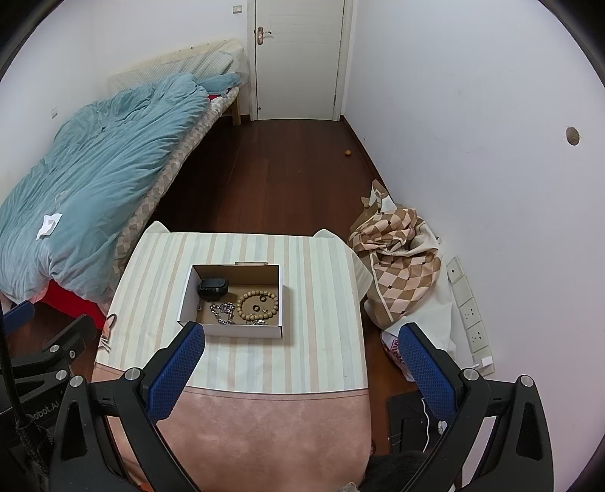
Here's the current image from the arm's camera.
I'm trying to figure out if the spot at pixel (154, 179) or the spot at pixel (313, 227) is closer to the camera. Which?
The spot at pixel (154, 179).

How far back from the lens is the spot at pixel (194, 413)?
About 0.31 meters.

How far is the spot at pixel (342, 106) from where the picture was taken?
About 2.03 meters.

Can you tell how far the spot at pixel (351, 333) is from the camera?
About 0.42 meters.

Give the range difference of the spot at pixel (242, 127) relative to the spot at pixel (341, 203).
About 0.66 meters.

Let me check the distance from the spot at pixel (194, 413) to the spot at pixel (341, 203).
About 1.27 meters.

